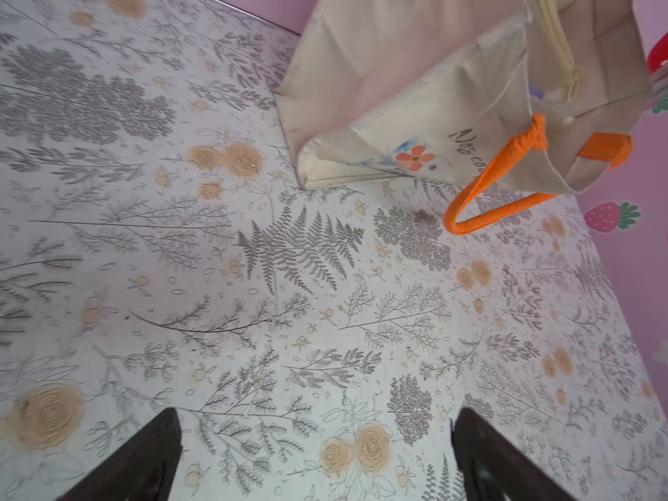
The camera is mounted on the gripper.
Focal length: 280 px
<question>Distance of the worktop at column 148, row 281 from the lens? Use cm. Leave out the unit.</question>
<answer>23.7</answer>
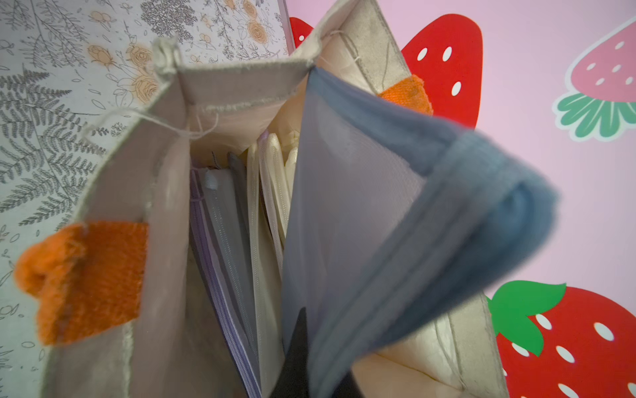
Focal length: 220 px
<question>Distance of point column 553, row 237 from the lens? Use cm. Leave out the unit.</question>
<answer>23.2</answer>
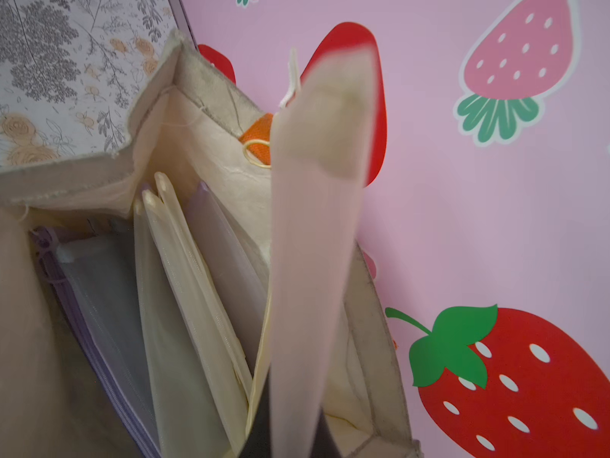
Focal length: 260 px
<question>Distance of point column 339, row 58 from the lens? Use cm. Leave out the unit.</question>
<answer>30.0</answer>
